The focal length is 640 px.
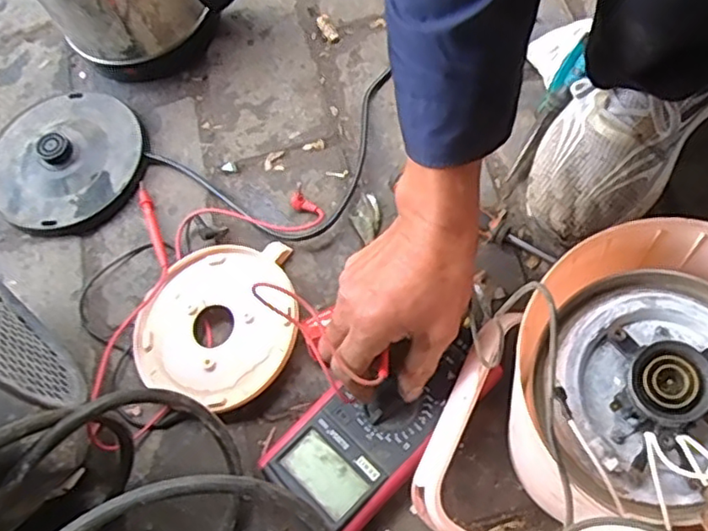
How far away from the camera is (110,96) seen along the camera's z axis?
0.679 meters

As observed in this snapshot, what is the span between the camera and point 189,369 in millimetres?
532

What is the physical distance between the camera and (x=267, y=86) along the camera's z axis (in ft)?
2.151

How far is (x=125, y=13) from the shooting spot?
66.7 cm

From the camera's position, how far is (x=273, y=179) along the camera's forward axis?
60.7 centimetres

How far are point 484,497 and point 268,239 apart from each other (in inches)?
11.28

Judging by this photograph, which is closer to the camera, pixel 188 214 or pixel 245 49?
pixel 188 214

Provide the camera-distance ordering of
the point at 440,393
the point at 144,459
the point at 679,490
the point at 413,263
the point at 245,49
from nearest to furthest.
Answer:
the point at 679,490
the point at 413,263
the point at 440,393
the point at 144,459
the point at 245,49

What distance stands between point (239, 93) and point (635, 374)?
19.71 inches

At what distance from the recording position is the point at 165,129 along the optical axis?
2.163ft

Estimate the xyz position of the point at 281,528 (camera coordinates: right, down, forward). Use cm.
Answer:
(-5.5, 20.0, 48.1)

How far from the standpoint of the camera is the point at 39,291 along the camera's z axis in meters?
0.612

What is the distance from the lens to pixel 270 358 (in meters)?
0.516

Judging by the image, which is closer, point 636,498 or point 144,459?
point 636,498

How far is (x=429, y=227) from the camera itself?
15.97 inches

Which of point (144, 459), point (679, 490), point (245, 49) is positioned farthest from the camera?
point (245, 49)

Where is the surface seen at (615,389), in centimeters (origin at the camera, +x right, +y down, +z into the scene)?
(12.9, 6.1, 30.0)

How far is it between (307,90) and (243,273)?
20.7cm

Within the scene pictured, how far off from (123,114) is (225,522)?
1.344ft

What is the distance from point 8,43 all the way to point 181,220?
0.334 m

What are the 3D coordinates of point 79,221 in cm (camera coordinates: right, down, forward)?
(-25.2, -3.9, 62.1)

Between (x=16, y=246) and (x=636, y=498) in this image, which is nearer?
(x=636, y=498)

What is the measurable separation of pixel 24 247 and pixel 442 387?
422 mm
